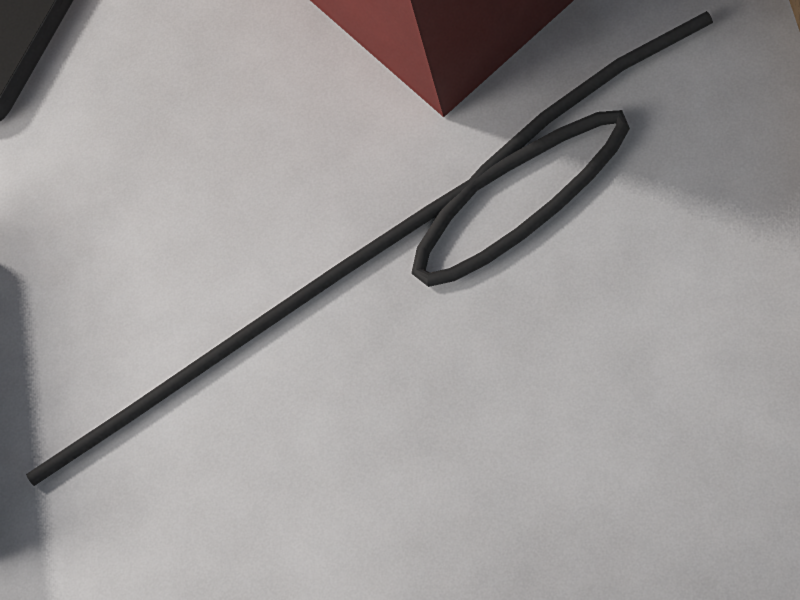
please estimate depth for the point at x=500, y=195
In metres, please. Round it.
0.49
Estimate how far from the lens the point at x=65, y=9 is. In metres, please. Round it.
0.55
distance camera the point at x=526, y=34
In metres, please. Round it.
0.51
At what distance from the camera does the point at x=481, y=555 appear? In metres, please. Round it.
0.45
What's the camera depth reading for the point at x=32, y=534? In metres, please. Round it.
0.48
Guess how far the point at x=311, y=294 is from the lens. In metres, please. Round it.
0.49
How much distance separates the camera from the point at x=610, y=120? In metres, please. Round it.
0.49
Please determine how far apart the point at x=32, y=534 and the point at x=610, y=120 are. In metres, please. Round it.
0.22
